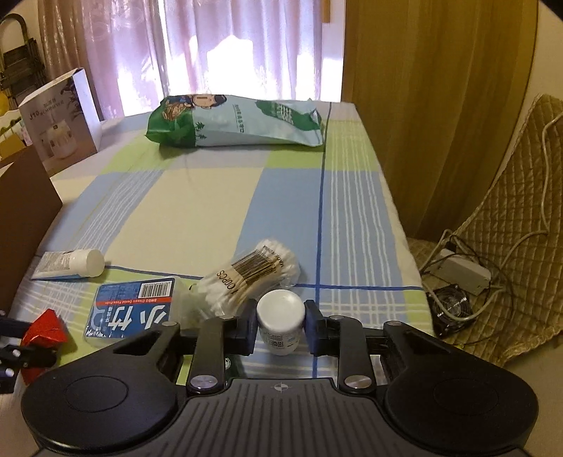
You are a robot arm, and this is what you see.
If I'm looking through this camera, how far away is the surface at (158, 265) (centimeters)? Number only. 22.9
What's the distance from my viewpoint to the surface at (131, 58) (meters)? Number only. 1.051
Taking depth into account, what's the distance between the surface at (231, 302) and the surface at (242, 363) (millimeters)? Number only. 45
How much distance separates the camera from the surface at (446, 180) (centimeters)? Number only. 62.0
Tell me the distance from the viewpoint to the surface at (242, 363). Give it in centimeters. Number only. 16.8
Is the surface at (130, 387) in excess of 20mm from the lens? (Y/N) Y
